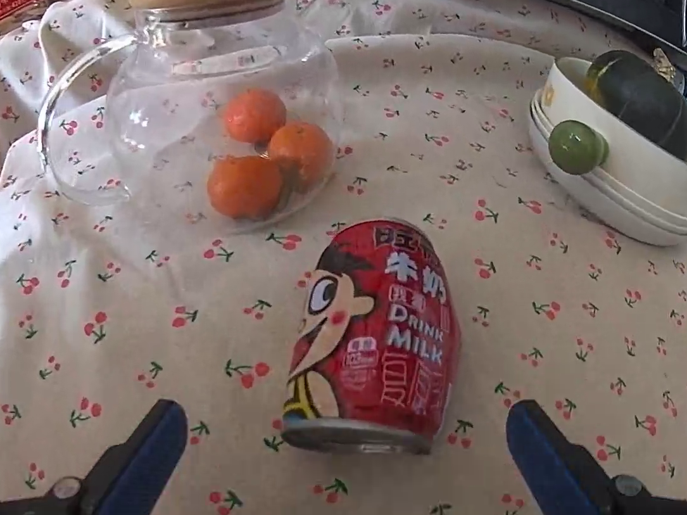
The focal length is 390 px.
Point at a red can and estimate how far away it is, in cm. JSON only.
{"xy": [378, 347], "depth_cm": 11.4}
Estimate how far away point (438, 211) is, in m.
0.22
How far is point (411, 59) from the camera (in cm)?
28.1
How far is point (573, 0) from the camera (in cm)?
22.4
